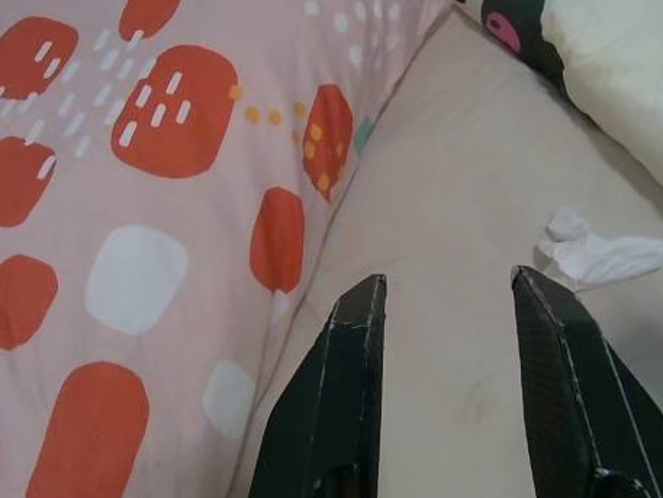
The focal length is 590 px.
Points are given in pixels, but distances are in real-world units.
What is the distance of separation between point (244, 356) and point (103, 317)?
0.074 metres

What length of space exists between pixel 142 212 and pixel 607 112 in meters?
0.312

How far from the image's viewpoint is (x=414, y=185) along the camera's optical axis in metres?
0.440

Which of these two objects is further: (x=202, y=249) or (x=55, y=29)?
(x=55, y=29)

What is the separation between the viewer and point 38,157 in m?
0.340

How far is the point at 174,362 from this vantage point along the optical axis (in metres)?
0.305

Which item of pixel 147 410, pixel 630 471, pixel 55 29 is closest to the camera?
pixel 630 471

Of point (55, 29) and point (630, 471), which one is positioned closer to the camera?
point (630, 471)

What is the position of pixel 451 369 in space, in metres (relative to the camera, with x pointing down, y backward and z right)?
(0.076, -0.374, 0.076)

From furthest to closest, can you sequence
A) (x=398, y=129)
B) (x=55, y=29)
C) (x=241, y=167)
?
1. (x=398, y=129)
2. (x=55, y=29)
3. (x=241, y=167)

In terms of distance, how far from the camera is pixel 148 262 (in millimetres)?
315

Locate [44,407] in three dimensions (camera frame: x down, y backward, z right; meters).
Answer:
(0.073, -0.288, -0.132)

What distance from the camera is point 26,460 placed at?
0.281 meters

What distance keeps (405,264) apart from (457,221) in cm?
5.0

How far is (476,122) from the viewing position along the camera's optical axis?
0.454m

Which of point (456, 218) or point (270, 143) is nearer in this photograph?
point (270, 143)

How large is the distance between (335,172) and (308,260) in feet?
0.208

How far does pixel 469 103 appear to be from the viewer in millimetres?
463

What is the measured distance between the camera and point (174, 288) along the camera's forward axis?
314 millimetres

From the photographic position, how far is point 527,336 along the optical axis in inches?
4.01

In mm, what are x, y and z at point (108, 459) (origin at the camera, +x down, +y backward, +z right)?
(96, -285, -102)

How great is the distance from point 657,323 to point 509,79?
0.221 m

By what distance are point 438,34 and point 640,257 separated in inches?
10.09
